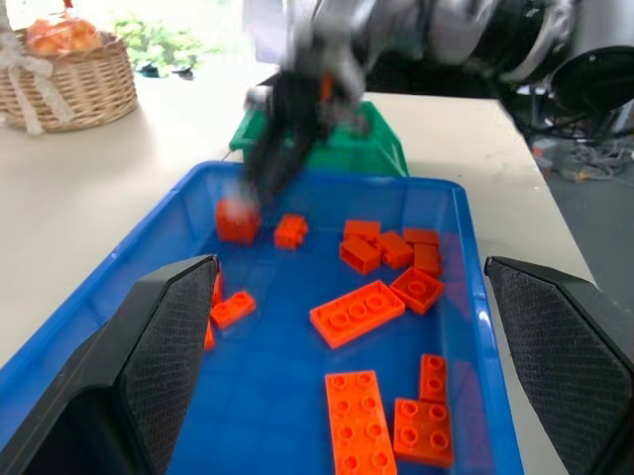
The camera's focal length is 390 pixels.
The point at column 266, row 408 is at a depth of 22.0 cm.
How much farther the point at column 217, row 352 is than the point at column 382, row 421 from the camera: 4.6 cm.
From the viewpoint of this photo, the point at column 457, row 229 is 26.9 cm away.
The scene depth at the point at column 457, row 232 is 26.7 cm.
Seen from the camera, the point at column 470, row 17 lies at a depth of 24.7 cm.
The range from the camera to the point at column 116, row 280 is 23.8 cm.
